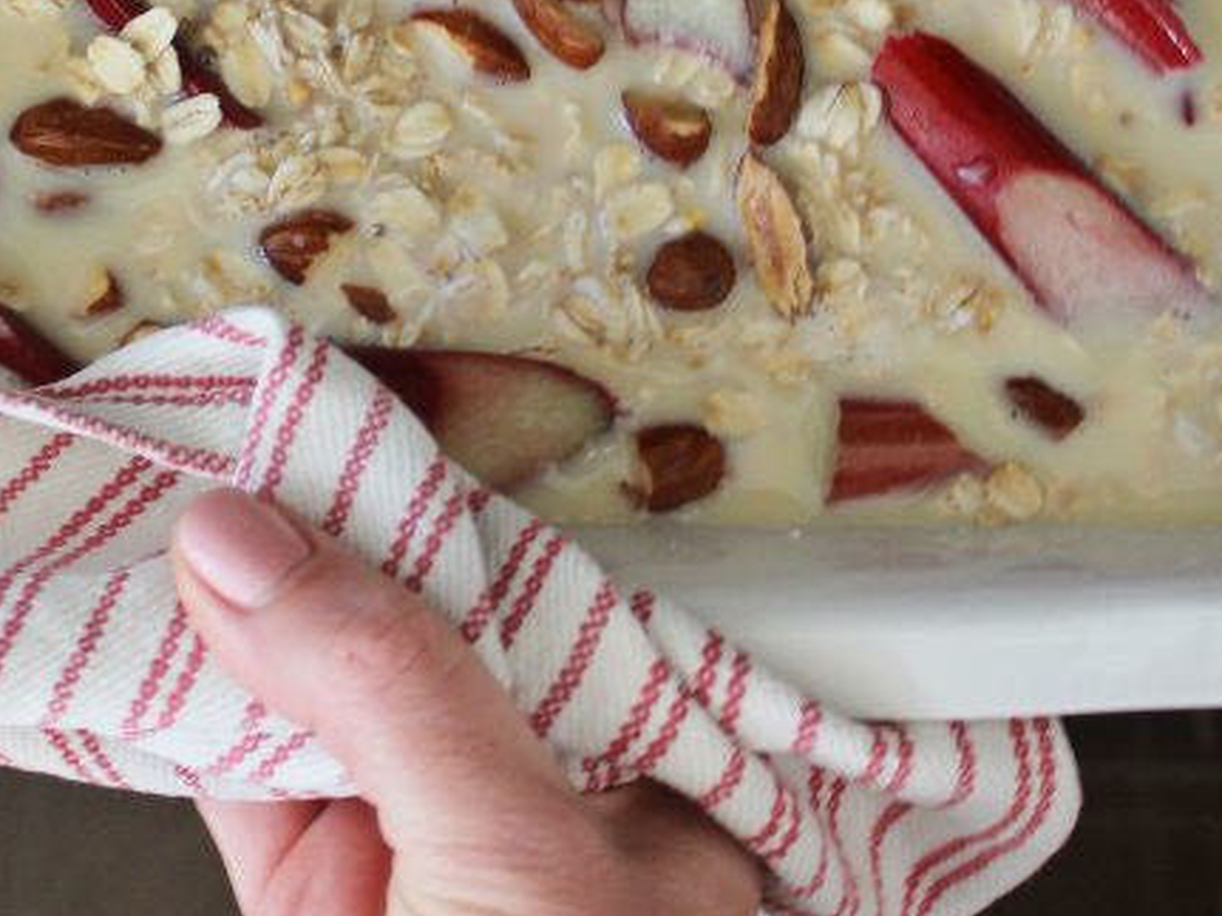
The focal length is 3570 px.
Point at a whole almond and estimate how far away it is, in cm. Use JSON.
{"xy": [80, 134], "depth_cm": 53.7}
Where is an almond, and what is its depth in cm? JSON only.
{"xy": [775, 236], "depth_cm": 53.8}
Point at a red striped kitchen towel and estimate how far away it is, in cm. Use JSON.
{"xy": [114, 684], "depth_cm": 49.6}
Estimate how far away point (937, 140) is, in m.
0.541
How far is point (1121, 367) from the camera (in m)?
0.544
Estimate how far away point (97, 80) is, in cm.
54.0
